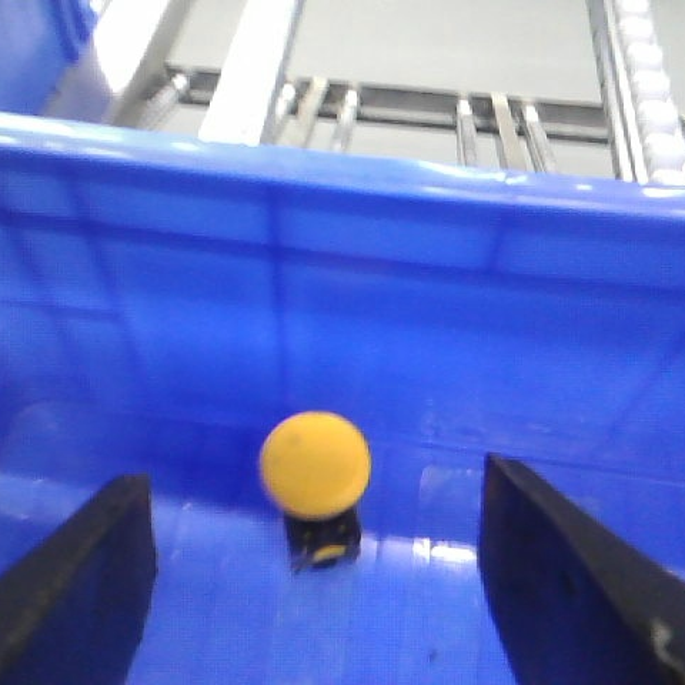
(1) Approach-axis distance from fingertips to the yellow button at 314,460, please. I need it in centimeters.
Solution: 10.4 cm
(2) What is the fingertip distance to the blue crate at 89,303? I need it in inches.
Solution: 6.7 in
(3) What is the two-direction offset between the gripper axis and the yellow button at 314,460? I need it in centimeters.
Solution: 0.2 cm to the right / 5.2 cm down
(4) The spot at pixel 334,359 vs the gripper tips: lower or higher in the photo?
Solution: higher
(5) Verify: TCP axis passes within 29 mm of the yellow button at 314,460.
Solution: no
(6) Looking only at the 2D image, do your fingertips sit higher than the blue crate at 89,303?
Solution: no
